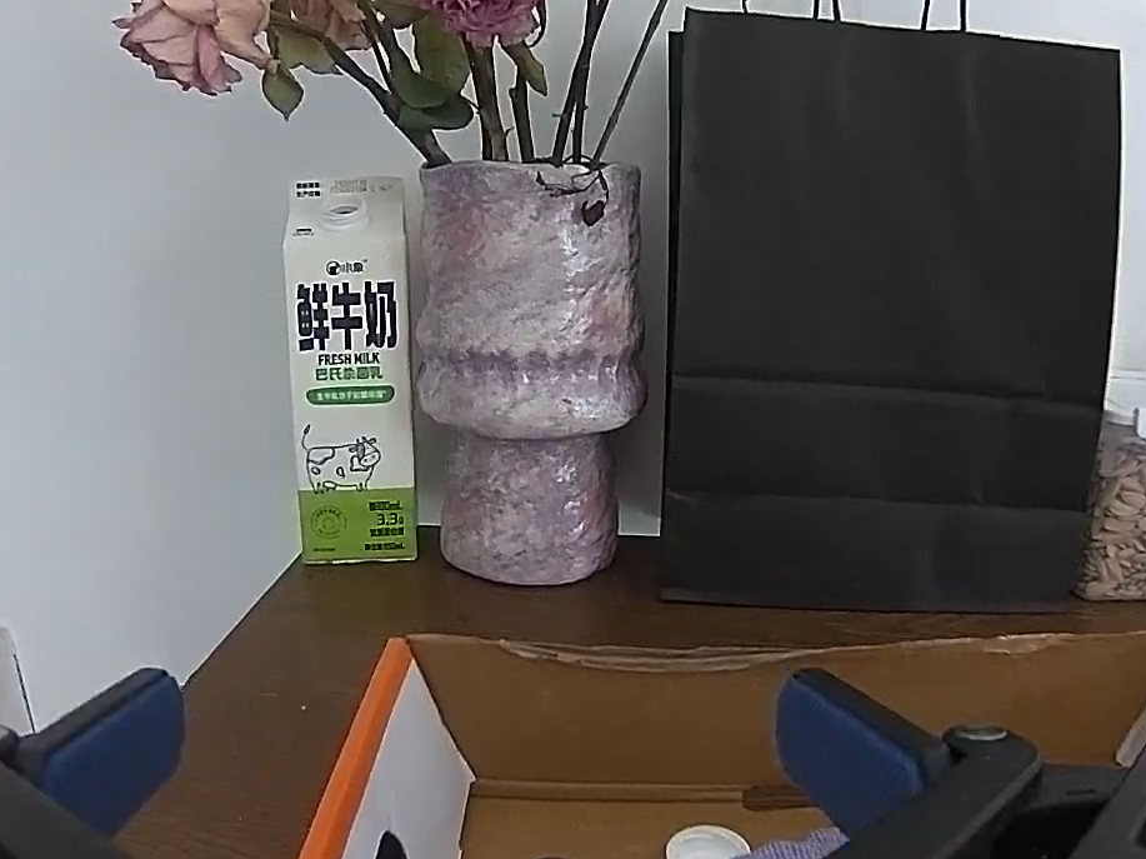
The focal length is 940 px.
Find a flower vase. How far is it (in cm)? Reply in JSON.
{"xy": [528, 329], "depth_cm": 49.1}
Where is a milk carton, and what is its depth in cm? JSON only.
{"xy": [348, 228], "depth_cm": 53.4}
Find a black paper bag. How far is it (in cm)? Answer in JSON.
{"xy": [896, 210], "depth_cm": 45.8}
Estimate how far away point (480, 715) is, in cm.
34.5
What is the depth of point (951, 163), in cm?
44.4
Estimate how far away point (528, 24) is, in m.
0.409
